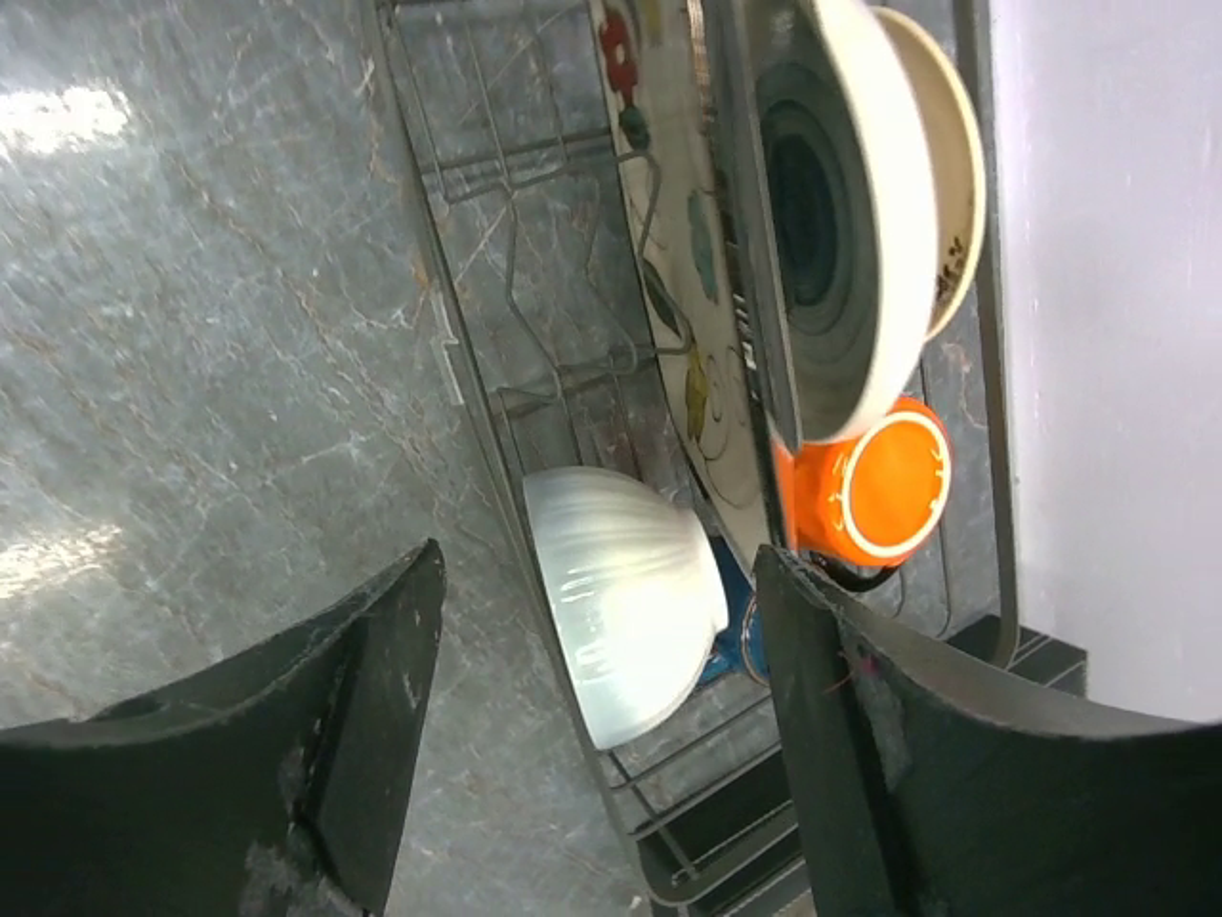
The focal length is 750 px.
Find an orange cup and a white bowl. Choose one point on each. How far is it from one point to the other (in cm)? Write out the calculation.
Orange cup: at (863, 497), depth ≈ 34.1 cm
White bowl: at (625, 558), depth ≈ 27.4 cm
Gap across the image ≈ 11.2 cm
Depth gap = 34.1 − 27.4 = 6.7 cm
Straight-line distance = √(gap across the image² + depth gap²) = √(11.2² + 6.7²) = 13.1 cm
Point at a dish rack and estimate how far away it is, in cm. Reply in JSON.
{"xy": [489, 90], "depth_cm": 33.4}
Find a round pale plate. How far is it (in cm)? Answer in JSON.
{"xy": [948, 115], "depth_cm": 27.9}
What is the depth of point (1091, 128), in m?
0.47
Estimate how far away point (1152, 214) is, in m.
0.46
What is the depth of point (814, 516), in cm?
34.2
